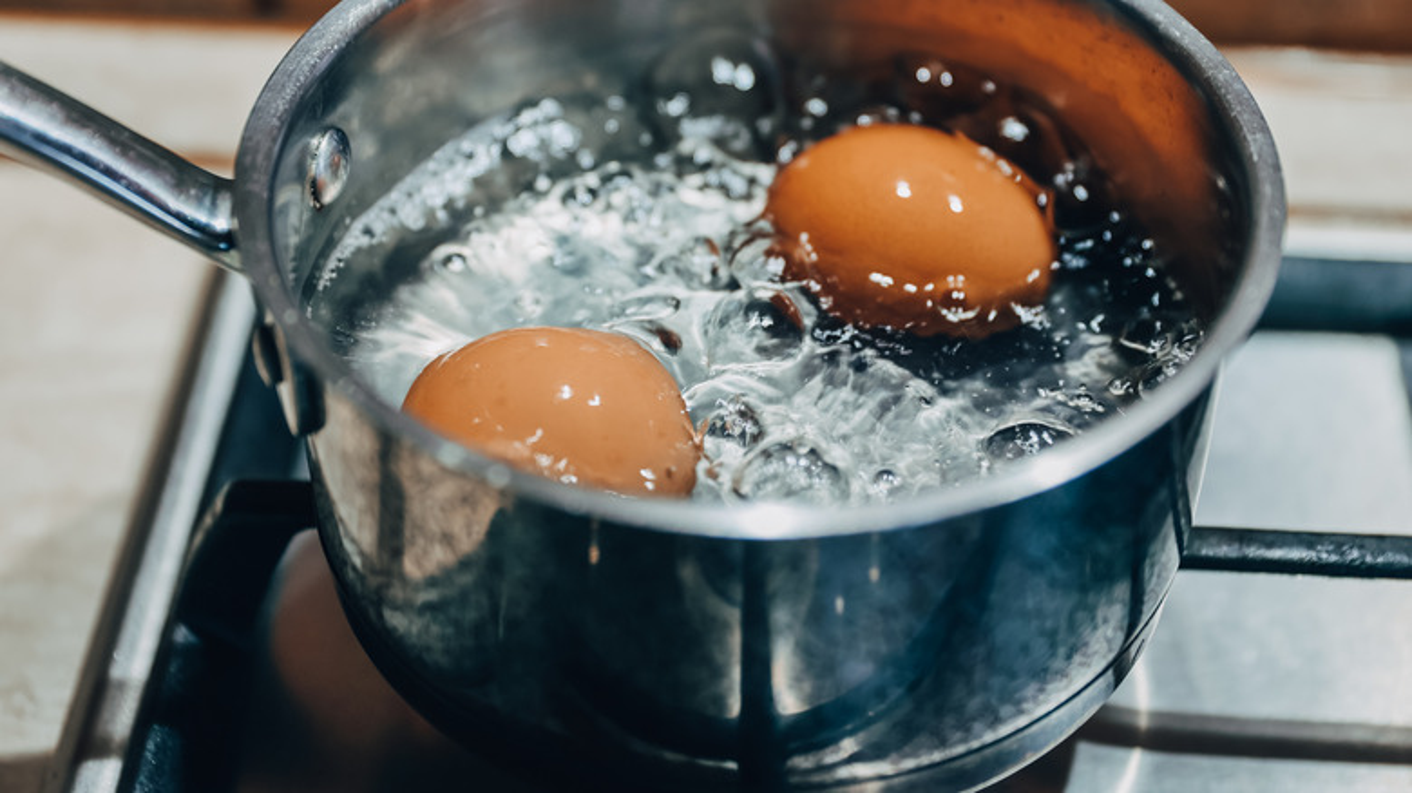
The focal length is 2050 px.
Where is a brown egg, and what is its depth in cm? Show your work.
Pixel: (565, 408)
Edges: (420, 375), (696, 444)
Span in the image = √((696 − 420)² + (444 − 375)²) = 284 px
Actual span ≈ 5.0 cm
Distance = focal length × actual span / span in the image = 2050 × 5.0 / 284 = 36.1 cm
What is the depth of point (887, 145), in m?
0.417
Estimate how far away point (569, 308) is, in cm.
41.1
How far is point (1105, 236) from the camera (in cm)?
42.1
